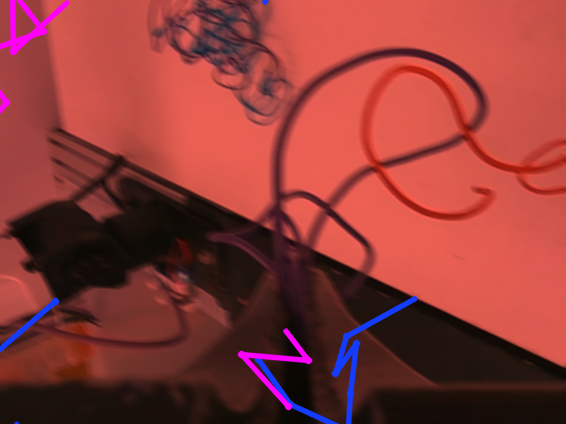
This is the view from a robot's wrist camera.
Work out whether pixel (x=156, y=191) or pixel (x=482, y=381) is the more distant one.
pixel (x=156, y=191)
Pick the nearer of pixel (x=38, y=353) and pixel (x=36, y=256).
pixel (x=36, y=256)
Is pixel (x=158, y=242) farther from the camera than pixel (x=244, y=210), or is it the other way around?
pixel (x=158, y=242)
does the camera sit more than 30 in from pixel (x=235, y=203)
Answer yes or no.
no
